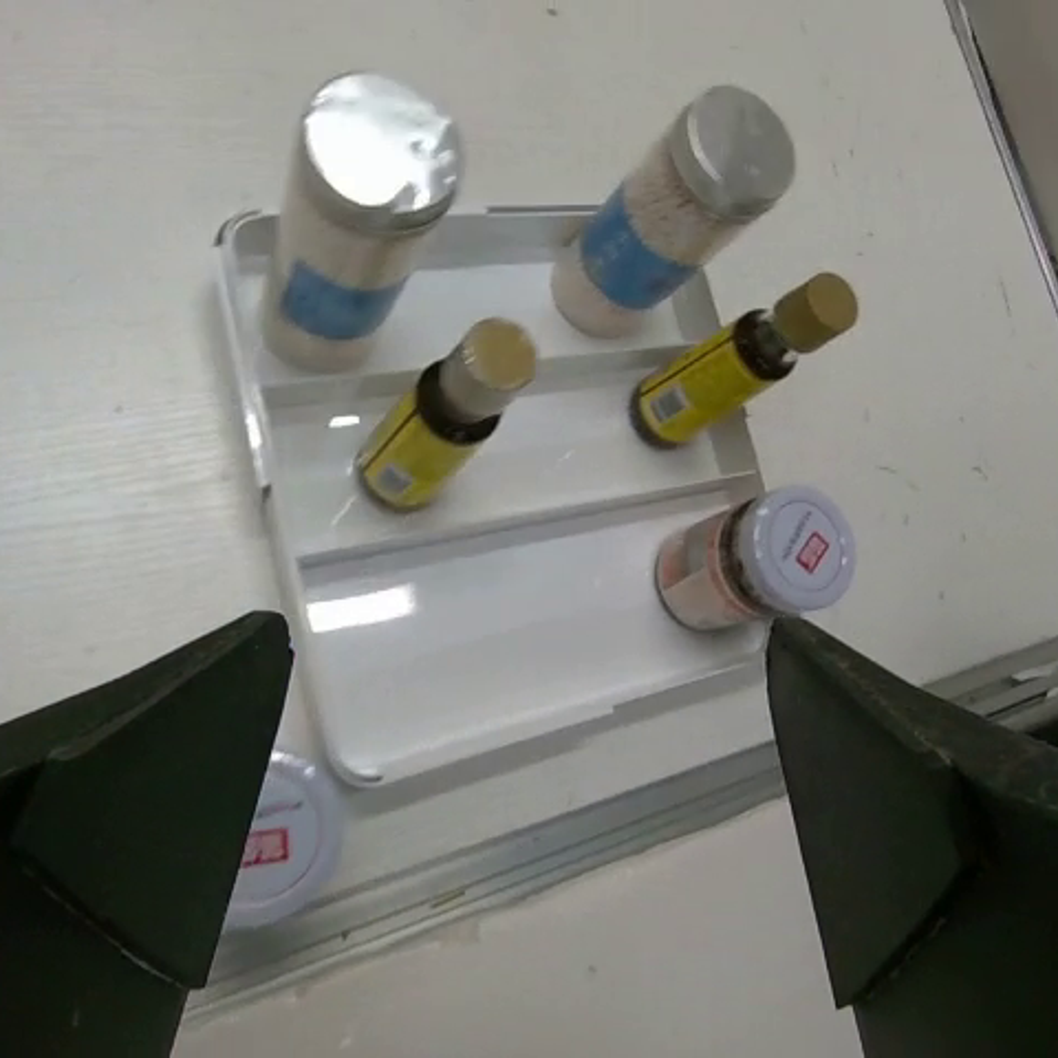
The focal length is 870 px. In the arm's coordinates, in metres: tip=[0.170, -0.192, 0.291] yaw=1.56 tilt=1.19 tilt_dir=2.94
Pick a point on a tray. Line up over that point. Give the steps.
Tray: at (470, 627)
Spot straight below the gripper: (285, 716)
Error right in the image ≈ 0.086 m
Error up in the image ≈ 0.047 m
Image right, in the arm's axes = (cos(yaw), sin(yaw)) = (cos(1.56), sin(1.56)) = (0.011, 1.000)
Image up, in the arm's axes = (-sin(yaw), cos(yaw)) = (-1.000, 0.011)
Move = error right × image right + error up × image up = 0.086 × (0.011, 1.000) + 0.047 × (-1.000, 0.011) = (-0.046, 0.087) m
Goal = tip + move = (0.170, -0.192) + (-0.046, 0.087) = (0.124, -0.105) m
Length of the move = √((-0.046)² + 0.087²) = 0.098 m
Lined up already (within 0.02 m)? 0.098 ≥ 0.02, so no
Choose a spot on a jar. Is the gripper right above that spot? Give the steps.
Jar: at (774, 556)
Spot straight below the gripper: (285, 716)
Error right in the image ≈ 0.201 m
Error up in the image ≈ 0.075 m
Image right, in the arm's axes = (cos(yaw), sin(yaw)) = (cos(1.56), sin(1.56)) = (0.011, 1.000)
Image up, in the arm's axes = (-sin(yaw), cos(yaw)) = (-1.000, 0.011)
Move = error right × image right + error up × image up = 0.201 × (0.011, 1.000) + 0.075 × (-1.000, 0.011) = (-0.073, 0.202) m
Goal = tip + move = (0.170, -0.192) + (-0.073, 0.202) = (0.097, 0.010) m
Length of the move = √((-0.073)² + 0.202²) = 0.215 m
Lined up (within 0.02 m)? 0.215 ≥ 0.02, so no
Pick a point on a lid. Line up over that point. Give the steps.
Lid: at (730, 144)
Spot straight below the gripper: (285, 716)
Error right in the image ≈ 0.144 m
Error up in the image ≈ 0.242 m
Image right, in the arm's axes = (cos(yaw), sin(yaw)) = (cos(1.56), sin(1.56)) = (0.011, 1.000)
Image up, in the arm's axes = (-sin(yaw), cos(yaw)) = (-1.000, 0.011)
Move = error right × image right + error up × image up = 0.144 × (0.011, 1.000) + 0.242 × (-1.000, 0.011) = (-0.240, 0.147) m
Goal = tip + move = (0.170, -0.192) + (-0.240, 0.147) = (-0.070, -0.045) m
Length of the move = √((-0.240)² + 0.147²) = 0.281 m
Lined up already (within 0.02 m)? 0.281 ≥ 0.02, so no
